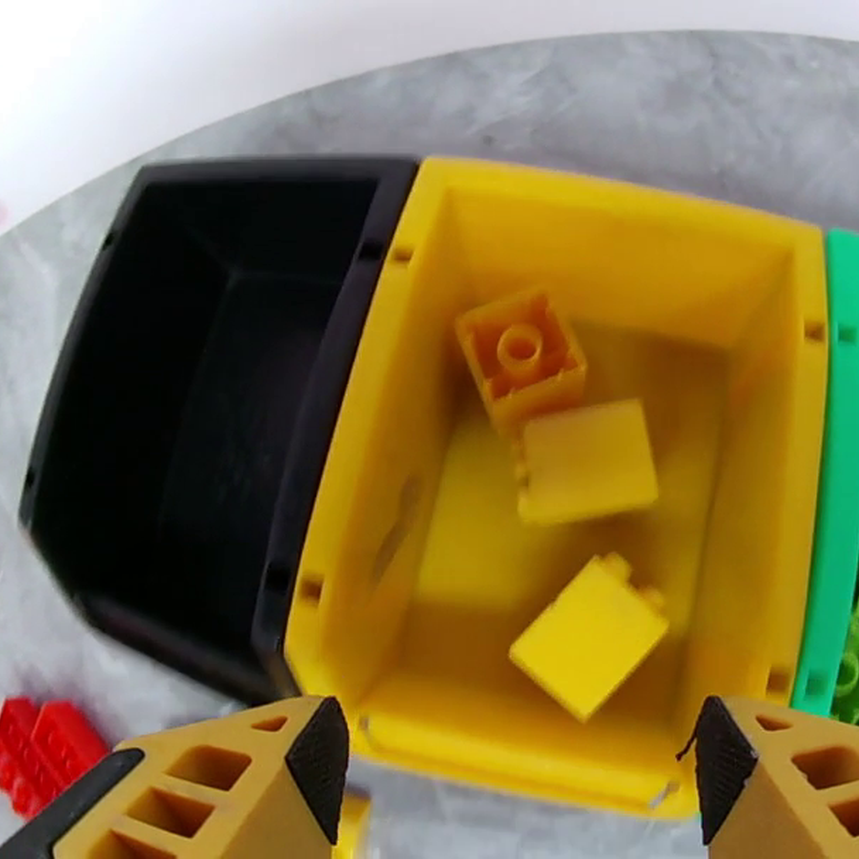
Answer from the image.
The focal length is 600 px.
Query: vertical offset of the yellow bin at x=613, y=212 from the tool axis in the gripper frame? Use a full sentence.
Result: The up/down offset of the yellow bin at x=613, y=212 from the tool axis, in the tool frame, is 6.7 centimetres up.
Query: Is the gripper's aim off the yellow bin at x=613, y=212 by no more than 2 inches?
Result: No
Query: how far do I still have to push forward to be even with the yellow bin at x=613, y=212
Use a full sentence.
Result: For the fingertips to be even with the yellow bin at x=613, y=212, the arm must advance 10.8 centimetres.
